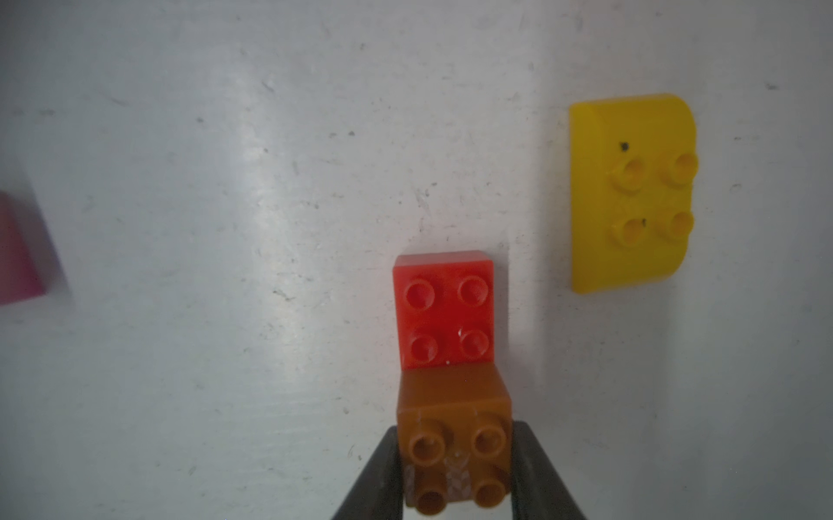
From the camera's point of view, which way should the gripper move to reach the loose yellow brick at (x=632, y=193), left or right?

right

If the frame were rotated by one half-turn, where would the loose yellow brick at (x=632, y=193) sit relative to the brown brick at (x=452, y=406), left or right?

left

